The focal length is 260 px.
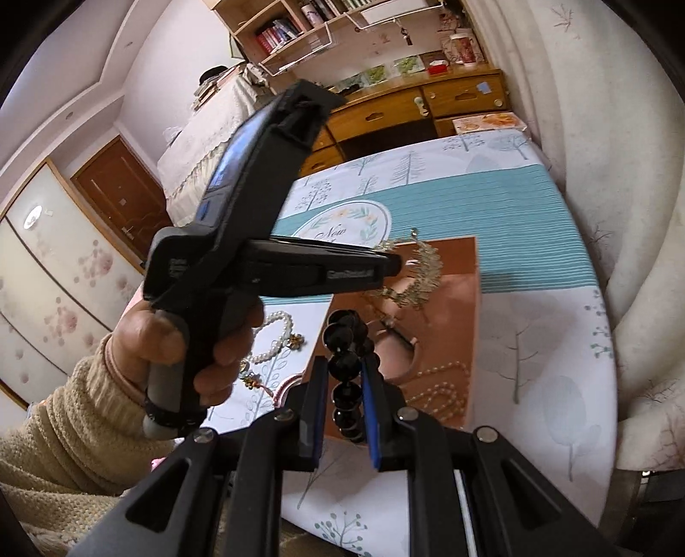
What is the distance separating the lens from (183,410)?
12.6cm

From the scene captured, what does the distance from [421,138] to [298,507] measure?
4.127ft

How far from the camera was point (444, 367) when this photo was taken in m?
0.19

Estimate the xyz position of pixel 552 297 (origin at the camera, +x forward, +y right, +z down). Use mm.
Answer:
(178, 186, 2)

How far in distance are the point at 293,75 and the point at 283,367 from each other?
6.020 feet

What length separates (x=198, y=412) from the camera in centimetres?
13.4

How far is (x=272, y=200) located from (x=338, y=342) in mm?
77

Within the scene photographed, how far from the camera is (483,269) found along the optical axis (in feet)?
0.77

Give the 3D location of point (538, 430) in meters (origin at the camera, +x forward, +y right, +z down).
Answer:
(0.128, 0.138, 0.096)

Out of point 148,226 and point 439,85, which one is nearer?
point 439,85

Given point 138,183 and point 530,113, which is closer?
point 530,113

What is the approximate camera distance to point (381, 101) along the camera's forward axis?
893 mm

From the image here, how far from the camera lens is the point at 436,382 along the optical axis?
189 millimetres

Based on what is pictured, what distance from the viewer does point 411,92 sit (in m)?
0.81

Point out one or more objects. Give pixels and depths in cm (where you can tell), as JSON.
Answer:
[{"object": "pearl chain", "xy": [441, 392]}, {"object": "black bead bracelet", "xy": [344, 364]}, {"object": "tray", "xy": [454, 325], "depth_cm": 21.2}, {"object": "pearl bracelet", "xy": [274, 338]}]

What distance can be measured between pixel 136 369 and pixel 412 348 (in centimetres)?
21.0

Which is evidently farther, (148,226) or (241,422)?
(148,226)

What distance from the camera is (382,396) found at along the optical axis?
0.301 feet
